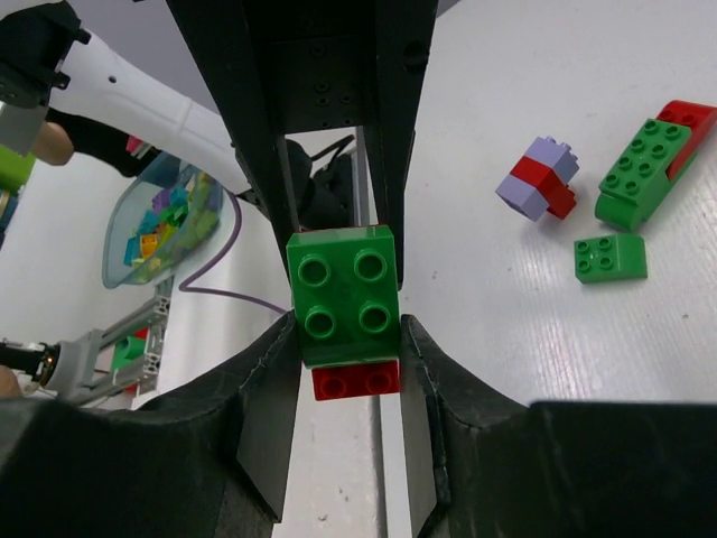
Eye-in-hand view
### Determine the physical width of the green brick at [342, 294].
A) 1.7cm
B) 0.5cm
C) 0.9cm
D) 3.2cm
D)

